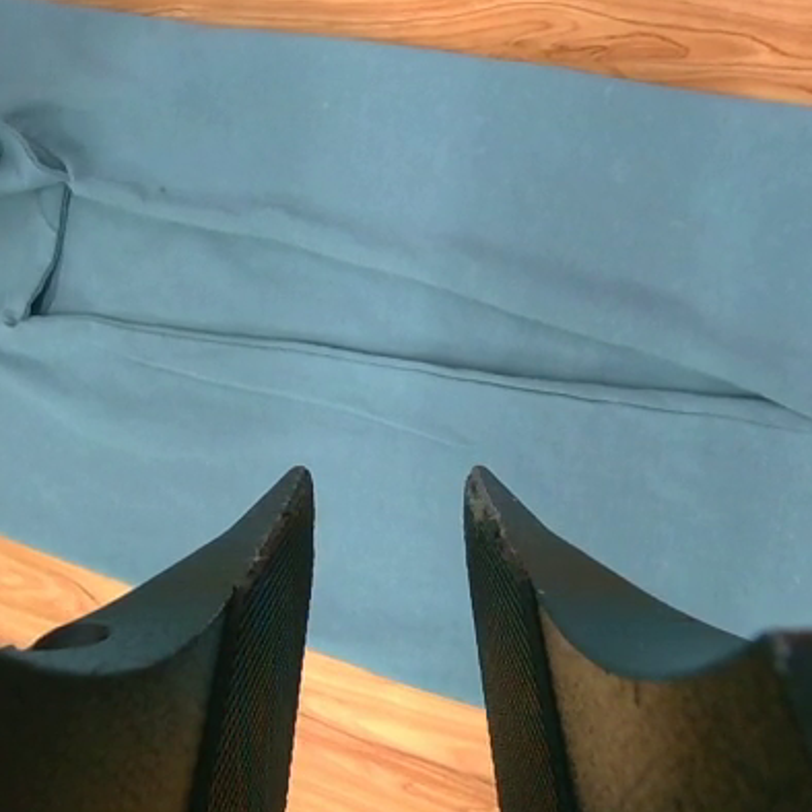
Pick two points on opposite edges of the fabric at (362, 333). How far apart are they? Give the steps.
Physical span ≈ 26.6 cm
Endpoints: (314, 646), (406, 49)
Apparent span = √((406 - 314)² + (646 - 49)²) = 604 px
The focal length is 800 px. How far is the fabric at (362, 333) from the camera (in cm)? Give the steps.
Depth = focal length · physical span / apparent span = 800 · 26.6 / 604 = 35.2 cm
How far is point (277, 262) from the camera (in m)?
0.363
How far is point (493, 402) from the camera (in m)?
0.330
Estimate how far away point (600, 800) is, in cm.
6.2
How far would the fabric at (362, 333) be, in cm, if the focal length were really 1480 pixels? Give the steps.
Depth = focal length · physical span / apparent span = 1480 · 26.6 / 604 = 65.2 cm
